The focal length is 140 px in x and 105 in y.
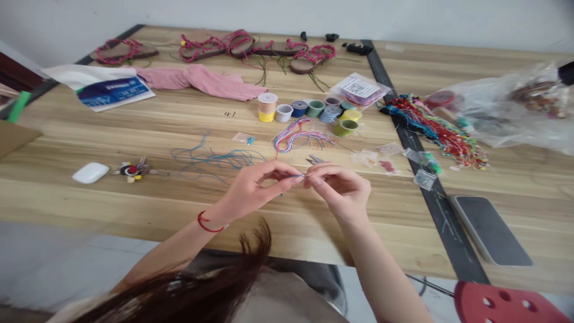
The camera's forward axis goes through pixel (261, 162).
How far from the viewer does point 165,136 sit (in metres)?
0.386

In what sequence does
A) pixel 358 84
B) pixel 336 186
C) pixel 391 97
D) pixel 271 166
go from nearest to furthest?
pixel 271 166
pixel 336 186
pixel 358 84
pixel 391 97

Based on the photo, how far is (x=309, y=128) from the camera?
15.81 inches

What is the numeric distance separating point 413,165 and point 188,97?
2.301 feet

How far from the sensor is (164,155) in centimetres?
35.8

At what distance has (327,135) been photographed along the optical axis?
15.43 inches

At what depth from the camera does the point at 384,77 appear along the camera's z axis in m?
0.534

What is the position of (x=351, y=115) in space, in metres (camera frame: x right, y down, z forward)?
(0.248, -0.171, 0.385)

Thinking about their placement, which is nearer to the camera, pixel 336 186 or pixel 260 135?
pixel 336 186

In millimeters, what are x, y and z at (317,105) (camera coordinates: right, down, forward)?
(165, -221, 408)

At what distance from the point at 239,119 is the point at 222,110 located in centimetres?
7.5

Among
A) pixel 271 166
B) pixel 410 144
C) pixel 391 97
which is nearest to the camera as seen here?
pixel 271 166

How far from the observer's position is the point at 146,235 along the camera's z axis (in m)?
0.286

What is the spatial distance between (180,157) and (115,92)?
1.066 ft

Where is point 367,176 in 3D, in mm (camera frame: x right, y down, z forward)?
(251, 45, 331)

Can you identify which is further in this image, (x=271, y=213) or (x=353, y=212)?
(x=271, y=213)

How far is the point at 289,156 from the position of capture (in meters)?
0.356

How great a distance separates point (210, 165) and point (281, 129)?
0.234m

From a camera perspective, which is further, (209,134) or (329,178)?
(209,134)

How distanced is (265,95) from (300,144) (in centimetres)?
18.7

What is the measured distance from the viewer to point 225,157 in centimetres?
35.3

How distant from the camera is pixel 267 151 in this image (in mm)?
361

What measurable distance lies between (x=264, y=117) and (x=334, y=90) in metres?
0.190
